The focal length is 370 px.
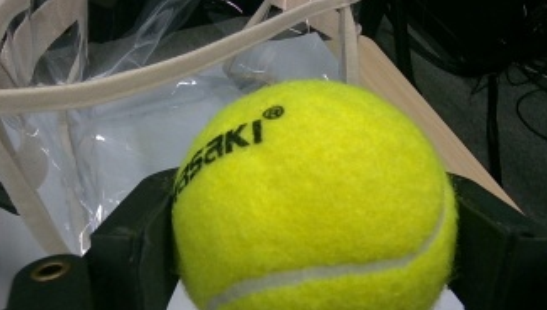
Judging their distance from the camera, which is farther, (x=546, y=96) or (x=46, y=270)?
(x=546, y=96)

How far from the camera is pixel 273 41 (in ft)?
1.65

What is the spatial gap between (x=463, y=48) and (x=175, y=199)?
1715mm

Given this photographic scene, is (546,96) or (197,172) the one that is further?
(546,96)

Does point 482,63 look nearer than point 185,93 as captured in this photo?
No

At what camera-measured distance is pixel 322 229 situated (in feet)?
0.20

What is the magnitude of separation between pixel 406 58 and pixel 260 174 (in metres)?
1.51

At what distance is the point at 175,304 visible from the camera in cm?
29.9

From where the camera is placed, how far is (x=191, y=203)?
7.5 centimetres

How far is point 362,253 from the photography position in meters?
0.06

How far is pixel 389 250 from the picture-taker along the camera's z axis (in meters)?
0.06

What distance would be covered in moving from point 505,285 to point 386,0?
1547mm

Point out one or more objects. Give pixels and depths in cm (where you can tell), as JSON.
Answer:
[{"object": "yellow tennis ball", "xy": [313, 223], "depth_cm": 6.2}, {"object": "clear plastic bag", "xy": [145, 96]}]

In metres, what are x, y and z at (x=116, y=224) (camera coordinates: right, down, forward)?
(-0.030, 0.014, 0.070)

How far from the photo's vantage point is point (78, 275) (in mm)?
62

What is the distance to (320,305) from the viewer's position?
2.42 inches

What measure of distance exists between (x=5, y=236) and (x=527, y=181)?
146.2 centimetres

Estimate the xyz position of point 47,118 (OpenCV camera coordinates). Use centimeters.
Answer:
(-23.6, -3.8, 38.3)
